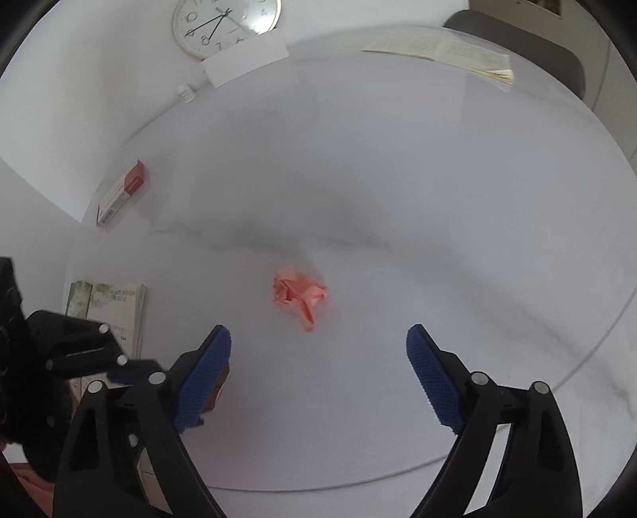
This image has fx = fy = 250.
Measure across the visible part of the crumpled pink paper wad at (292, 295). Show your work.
Physical size: about 4.0 cm
Endpoints: (272, 285), (315, 307)
Apparent size = sqrt((315 - 272)^2 + (307 - 285)^2) = 48 px
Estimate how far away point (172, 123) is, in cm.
41.7
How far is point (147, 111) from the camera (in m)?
0.462
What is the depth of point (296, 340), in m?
0.181
